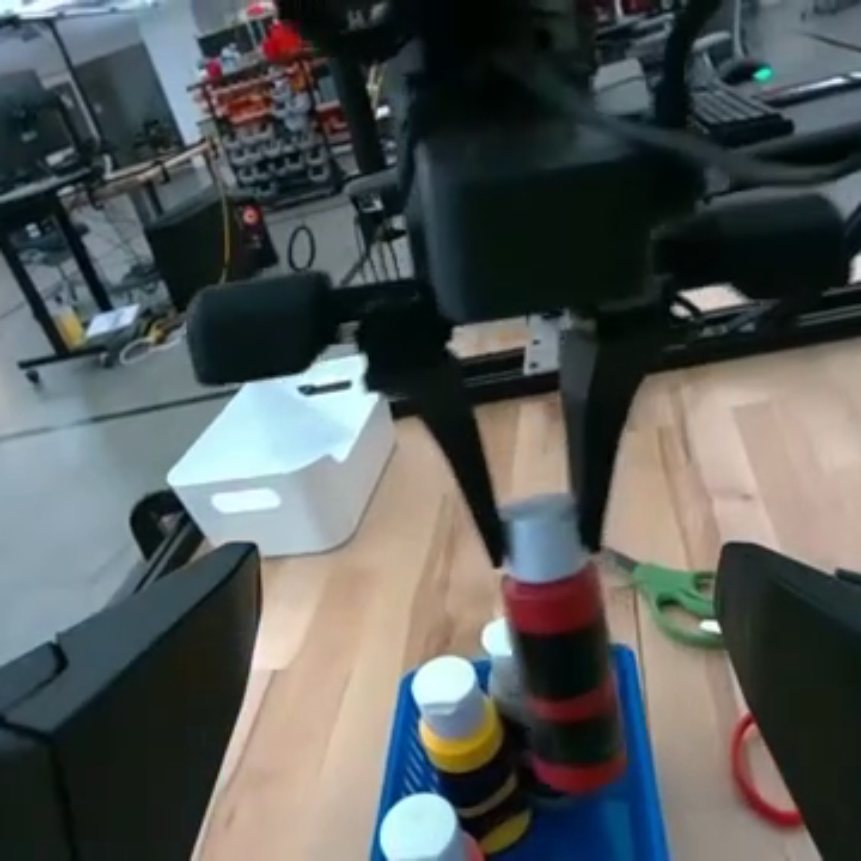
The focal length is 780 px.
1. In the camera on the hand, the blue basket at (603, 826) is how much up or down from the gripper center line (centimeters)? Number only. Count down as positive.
22.8
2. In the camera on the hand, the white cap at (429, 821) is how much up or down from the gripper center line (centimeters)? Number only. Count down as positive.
15.5
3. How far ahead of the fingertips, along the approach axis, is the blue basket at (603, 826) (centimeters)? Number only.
17.0
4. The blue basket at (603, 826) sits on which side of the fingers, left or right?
right
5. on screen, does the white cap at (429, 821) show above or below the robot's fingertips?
below
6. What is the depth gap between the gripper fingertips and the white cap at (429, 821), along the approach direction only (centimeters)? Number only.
10.4
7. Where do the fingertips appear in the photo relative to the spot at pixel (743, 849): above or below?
above
